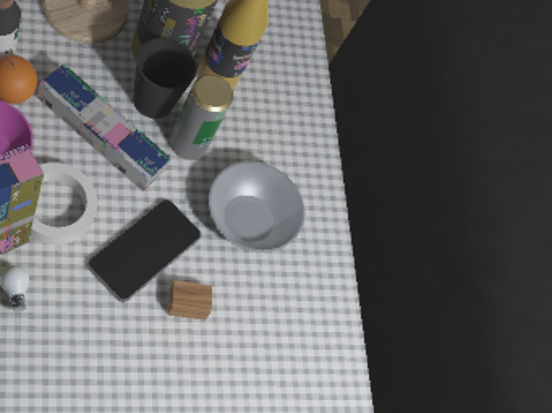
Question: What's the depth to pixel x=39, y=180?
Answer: The depth is 1.07 m.

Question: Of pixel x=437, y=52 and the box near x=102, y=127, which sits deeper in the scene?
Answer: Pixel x=437, y=52 is farther.

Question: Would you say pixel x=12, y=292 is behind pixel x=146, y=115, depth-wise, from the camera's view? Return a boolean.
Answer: false

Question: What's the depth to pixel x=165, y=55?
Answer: The depth is 1.32 m.

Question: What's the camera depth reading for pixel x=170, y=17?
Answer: That's 1.27 m.

